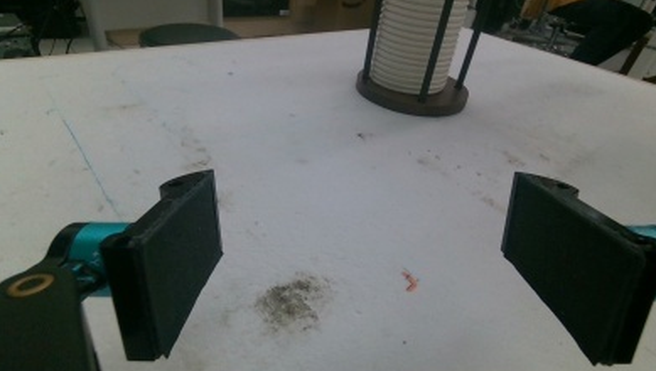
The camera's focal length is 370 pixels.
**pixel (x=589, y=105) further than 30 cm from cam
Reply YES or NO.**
YES

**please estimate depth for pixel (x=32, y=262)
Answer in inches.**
5.9 in

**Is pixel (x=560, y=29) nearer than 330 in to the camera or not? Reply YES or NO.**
YES

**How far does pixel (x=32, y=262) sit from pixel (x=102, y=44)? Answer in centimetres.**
178.5 cm

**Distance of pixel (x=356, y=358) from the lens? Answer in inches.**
5.3 in

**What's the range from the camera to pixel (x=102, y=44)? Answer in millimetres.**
1578 mm

